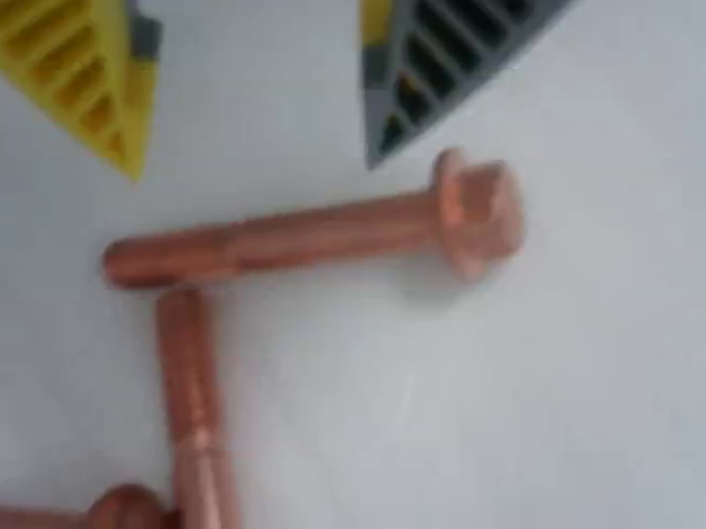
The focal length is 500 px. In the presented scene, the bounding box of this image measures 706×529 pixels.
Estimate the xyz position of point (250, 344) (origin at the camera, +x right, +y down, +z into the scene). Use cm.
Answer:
(-3.5, 2.8, 17.4)

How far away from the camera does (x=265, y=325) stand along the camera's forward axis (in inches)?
6.88

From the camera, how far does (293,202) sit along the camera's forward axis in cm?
17.3

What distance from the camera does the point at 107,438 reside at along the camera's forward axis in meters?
0.17

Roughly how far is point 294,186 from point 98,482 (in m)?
0.12

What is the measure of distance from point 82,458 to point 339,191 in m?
0.12

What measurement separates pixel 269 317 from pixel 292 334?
1.0 centimetres

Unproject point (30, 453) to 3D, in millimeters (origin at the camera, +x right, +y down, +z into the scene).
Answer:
(-103, 60, 159)

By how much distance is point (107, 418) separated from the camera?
16.5cm

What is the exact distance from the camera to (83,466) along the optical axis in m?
0.16

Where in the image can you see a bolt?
[298, 236]

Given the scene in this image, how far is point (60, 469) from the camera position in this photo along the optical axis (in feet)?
0.53

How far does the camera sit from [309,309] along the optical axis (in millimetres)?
178

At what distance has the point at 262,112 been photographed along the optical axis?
168mm

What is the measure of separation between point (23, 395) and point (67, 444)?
2.1 centimetres
